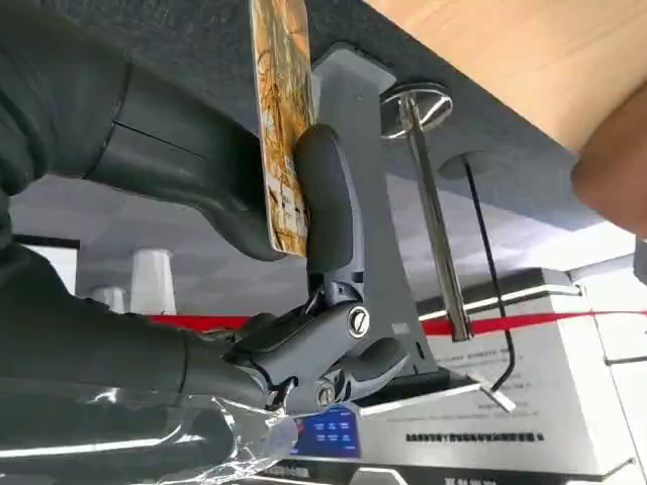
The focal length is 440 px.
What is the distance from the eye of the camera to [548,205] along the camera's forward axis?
10.254 ft

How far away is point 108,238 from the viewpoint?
2590 mm

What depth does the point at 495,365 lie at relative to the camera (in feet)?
17.691

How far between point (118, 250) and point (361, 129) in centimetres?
202.9

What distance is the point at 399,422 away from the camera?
6336 millimetres

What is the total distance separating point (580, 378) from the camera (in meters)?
4.811

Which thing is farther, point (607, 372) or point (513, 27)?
point (607, 372)

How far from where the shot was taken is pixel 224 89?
152.8 centimetres

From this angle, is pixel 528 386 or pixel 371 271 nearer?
pixel 371 271

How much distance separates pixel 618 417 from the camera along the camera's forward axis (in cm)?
507.7

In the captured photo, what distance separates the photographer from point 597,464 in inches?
175.47

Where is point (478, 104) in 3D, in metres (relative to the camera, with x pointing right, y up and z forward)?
(0.650, 0.580, 1.845)

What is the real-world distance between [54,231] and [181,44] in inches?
63.83

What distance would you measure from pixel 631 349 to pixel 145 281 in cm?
557.1

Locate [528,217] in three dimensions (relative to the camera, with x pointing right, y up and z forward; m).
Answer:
(1.548, 0.188, 3.330)

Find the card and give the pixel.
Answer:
(283,120)

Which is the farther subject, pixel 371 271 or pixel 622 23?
pixel 371 271

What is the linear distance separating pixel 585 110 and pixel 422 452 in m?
6.405
